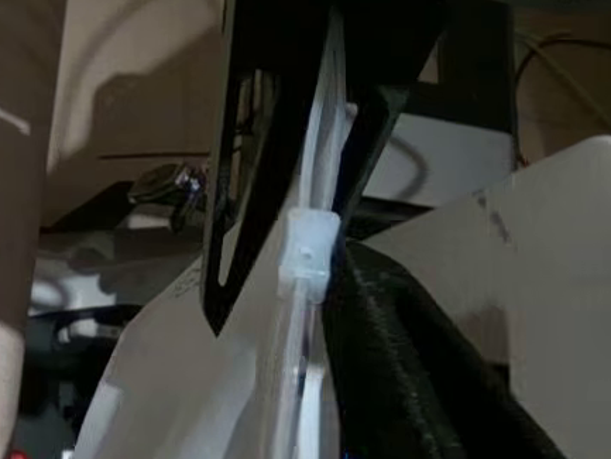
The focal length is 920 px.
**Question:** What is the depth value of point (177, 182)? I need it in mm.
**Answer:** Roughly 577 mm.

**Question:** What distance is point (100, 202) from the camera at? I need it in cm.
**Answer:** Close to 88.7 cm.

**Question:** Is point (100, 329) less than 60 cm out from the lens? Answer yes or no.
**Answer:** no

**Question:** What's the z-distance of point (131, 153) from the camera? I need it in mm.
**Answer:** I'd estimate 1156 mm.

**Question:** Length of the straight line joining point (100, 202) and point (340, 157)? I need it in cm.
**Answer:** Somewhere around 74.3 cm.

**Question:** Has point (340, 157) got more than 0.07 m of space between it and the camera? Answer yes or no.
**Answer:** yes

